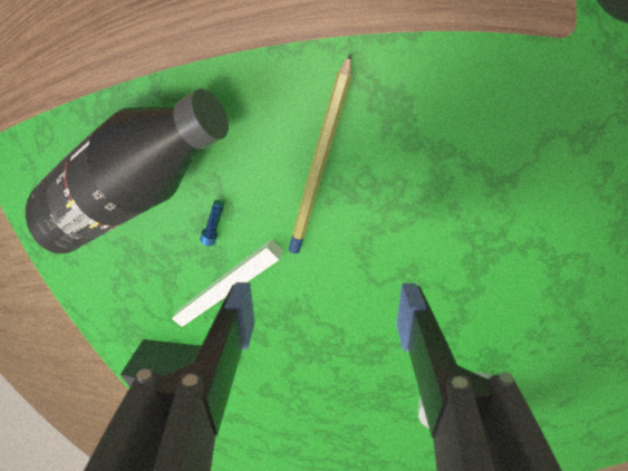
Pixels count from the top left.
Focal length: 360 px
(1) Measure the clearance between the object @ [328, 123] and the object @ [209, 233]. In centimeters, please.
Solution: 5.0
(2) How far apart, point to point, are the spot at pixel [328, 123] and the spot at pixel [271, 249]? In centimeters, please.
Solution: 9.6
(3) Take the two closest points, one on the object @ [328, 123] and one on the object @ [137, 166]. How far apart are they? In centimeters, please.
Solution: 5.1
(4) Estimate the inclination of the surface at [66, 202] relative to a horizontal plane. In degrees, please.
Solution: 7
